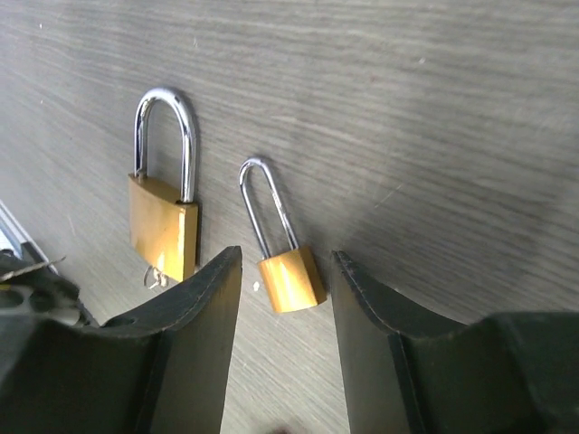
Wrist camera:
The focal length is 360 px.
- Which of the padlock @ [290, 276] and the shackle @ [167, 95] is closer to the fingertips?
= padlock
